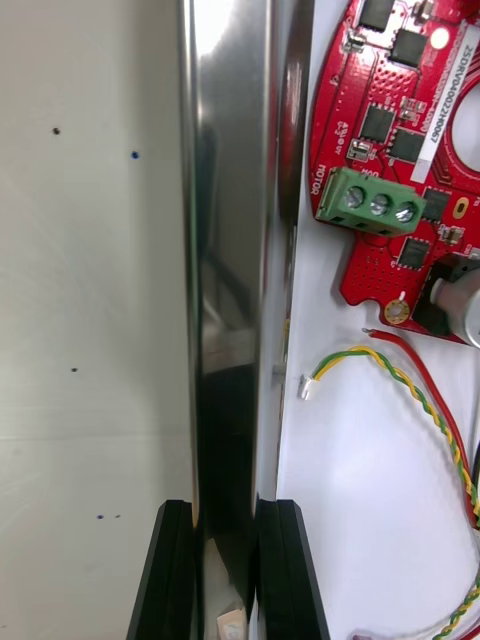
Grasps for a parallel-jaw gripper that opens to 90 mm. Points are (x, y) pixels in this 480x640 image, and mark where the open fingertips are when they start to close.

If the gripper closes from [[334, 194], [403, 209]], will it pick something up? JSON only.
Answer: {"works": false, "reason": "too_narrow"}

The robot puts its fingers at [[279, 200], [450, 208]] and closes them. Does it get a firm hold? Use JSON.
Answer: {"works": true}

